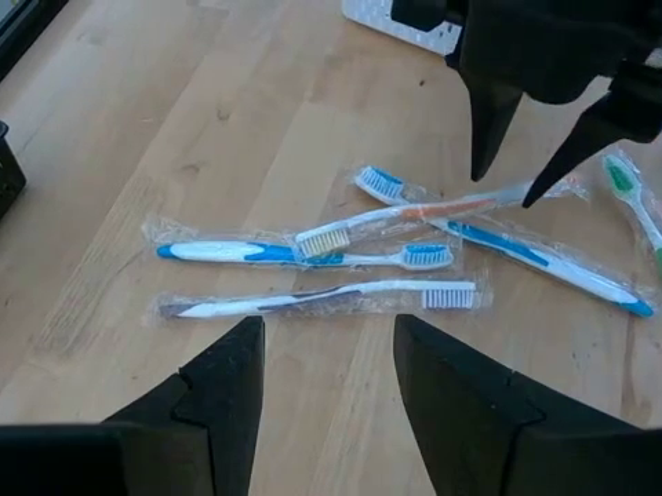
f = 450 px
| the green toothbrush seen at (626, 185) L/R of the gripper | Right. |
| the white toothbrush seen at (384, 188) fingertip range | 19.8 centimeters. |
| the green toothbrush seen at (626, 185) forward distance from tips along the gripper's pointing direction | 17.5 centimeters. |
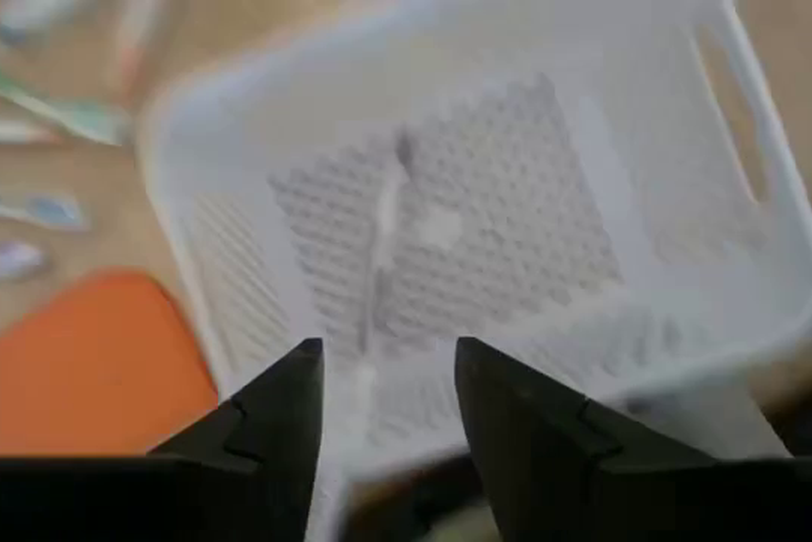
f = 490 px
| the toothbrush seen at (45, 211) L/R of the gripper | Left. |
| the toothbrush seen at (45, 211) forward distance from tips along the gripper's pointing direction | 17.5 centimeters. |
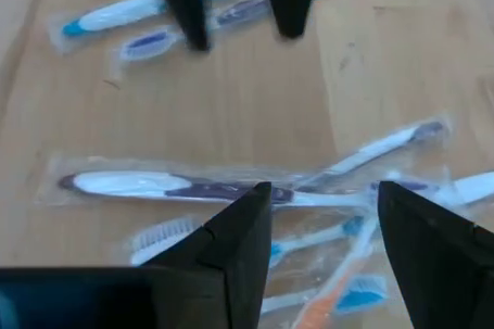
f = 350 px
| the toothbrush seen at (142, 7) L/R of the gripper | Left. |
| the toothbrush seen at (142, 7) forward distance from tips along the gripper's pointing direction | 15.1 centimeters. |
